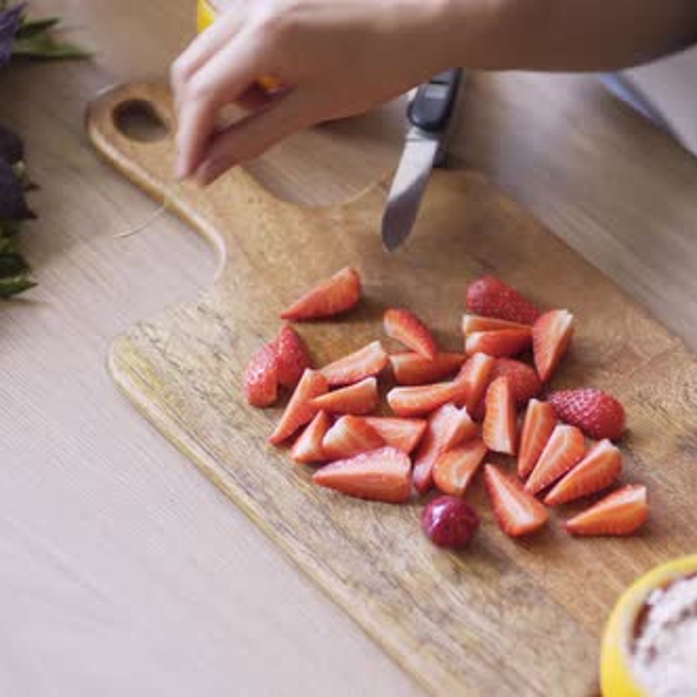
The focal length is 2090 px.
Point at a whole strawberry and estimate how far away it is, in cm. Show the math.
Position in the image: (590, 412)
Endpoints: (548, 395), (624, 427)
Span in pixels = √((624 − 548)² + (427 − 395)²) = 82 px
Actual span ≈ 3.3 cm
Depth = focal length × actual span / span in pixels = 2090 × 3.3 / 82 = 84.1 cm
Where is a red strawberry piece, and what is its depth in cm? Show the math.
Position in the image: (370, 475)
Endpoints: (311, 475), (408, 475)
Span in pixels = 408 − 311 = 97 px
Actual span ≈ 3.8 cm
Depth = focal length × actual span / span in pixels = 2090 × 3.8 / 97 = 81.9 cm
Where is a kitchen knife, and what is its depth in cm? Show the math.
Position in the image: (418, 154)
Endpoints: (389, 250), (448, 70)
Span in pixels = √((448 − 389)² + (250 − 70)²) = 189 px
Actual span ≈ 8.5 cm
Depth = focal length × actual span / span in pixels = 2090 × 8.5 / 189 = 94.0 cm
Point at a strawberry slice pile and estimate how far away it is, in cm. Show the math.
Position in the image: (450, 416)
Endpoints: (252, 357), (643, 488)
Span in pixels = √((643 − 252)² + (488 − 357)²) = 412 px
Actual span ≈ 16.7 cm
Depth = focal length × actual span / span in pixels = 2090 × 16.7 / 412 = 84.7 cm
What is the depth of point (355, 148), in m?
0.973
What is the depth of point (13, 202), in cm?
90.9
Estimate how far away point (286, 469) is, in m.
0.834
